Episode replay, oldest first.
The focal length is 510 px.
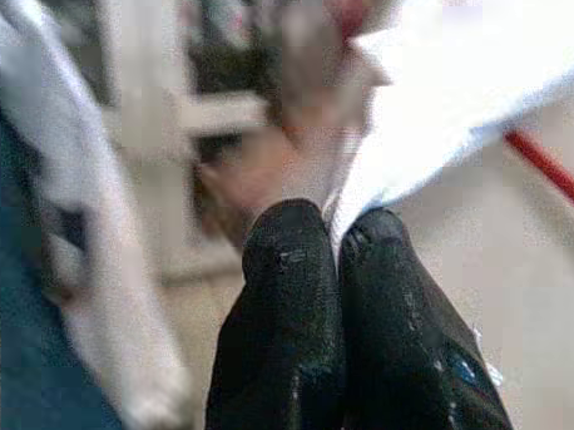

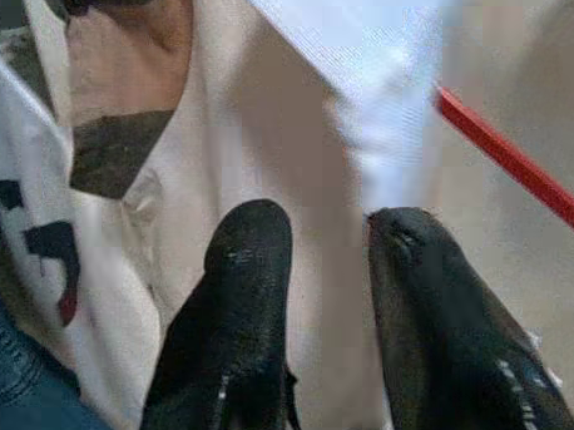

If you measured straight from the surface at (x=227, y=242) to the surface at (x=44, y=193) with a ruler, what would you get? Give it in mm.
327 mm
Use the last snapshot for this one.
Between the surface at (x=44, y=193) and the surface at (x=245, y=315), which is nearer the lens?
The surface at (x=245, y=315)
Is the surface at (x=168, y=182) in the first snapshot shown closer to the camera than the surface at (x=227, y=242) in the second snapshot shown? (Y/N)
N
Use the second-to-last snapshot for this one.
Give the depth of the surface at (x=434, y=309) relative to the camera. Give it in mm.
66 mm
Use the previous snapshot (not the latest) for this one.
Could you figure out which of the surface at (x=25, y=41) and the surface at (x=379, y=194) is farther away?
The surface at (x=25, y=41)
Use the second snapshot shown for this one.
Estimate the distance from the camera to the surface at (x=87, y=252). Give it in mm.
366 mm
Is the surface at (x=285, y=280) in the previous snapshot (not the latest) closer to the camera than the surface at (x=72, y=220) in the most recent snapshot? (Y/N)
Y
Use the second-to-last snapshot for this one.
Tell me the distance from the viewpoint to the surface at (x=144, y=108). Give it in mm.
898 mm
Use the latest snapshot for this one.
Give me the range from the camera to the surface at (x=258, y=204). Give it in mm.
97 mm
